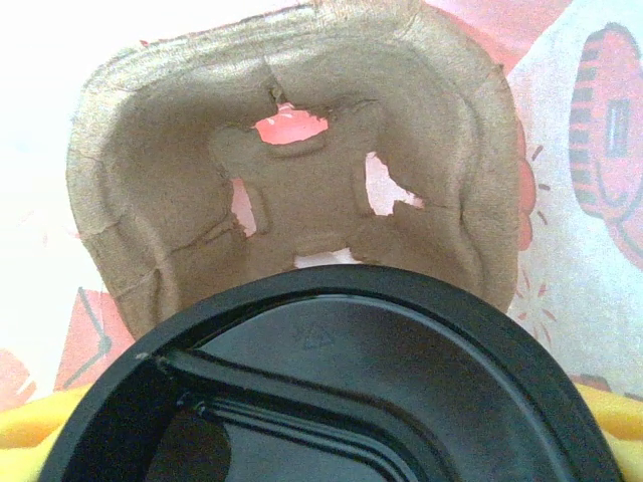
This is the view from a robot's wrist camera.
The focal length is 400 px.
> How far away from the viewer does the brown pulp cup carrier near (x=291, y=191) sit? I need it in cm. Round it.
15
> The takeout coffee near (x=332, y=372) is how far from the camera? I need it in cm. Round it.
7
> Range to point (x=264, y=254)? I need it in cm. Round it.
15
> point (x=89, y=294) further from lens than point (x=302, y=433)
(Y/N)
Y
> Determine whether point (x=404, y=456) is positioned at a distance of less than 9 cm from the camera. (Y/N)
Y
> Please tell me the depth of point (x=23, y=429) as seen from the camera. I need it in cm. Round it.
7
